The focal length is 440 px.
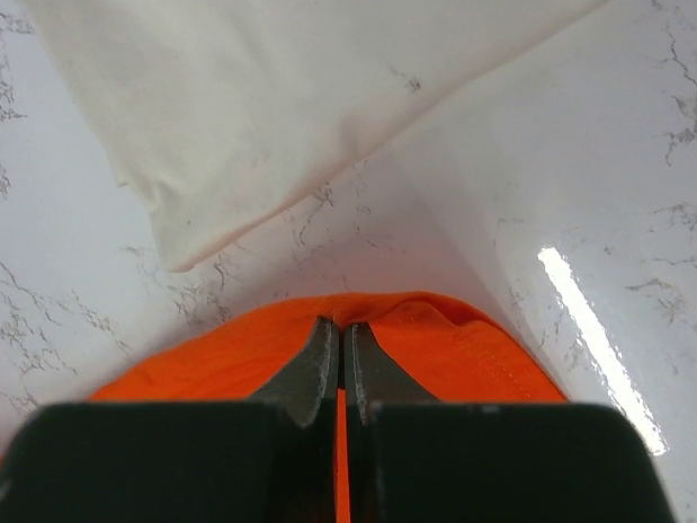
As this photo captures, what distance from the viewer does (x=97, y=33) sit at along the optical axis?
21.5 cm

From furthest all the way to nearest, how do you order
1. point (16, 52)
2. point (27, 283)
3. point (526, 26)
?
point (27, 283), point (16, 52), point (526, 26)

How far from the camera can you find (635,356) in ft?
0.571

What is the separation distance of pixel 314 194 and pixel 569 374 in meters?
0.137

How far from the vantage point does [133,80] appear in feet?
0.697

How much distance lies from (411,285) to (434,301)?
0.49 inches

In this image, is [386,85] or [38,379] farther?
[38,379]

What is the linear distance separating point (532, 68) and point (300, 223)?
0.119m

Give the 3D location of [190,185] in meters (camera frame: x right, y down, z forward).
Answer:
(-0.077, -0.037, 0.214)

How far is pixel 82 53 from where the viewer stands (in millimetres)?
220

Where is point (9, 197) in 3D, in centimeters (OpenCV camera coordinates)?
(-21.7, -4.1, 27.9)

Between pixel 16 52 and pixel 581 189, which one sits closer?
pixel 581 189

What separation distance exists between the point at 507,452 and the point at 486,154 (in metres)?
0.165

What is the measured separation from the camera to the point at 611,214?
16.8cm

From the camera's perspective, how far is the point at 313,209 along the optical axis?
0.687 feet

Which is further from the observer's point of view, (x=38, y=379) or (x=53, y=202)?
(x=38, y=379)

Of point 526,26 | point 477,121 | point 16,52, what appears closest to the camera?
point 526,26

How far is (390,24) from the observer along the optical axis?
0.163 metres

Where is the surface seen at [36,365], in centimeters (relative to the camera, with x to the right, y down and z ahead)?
(-21.4, 7.1, 29.9)

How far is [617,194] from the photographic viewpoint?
0.546ft

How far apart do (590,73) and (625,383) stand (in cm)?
12.3

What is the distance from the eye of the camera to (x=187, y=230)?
21.8 centimetres

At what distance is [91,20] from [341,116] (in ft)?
0.465
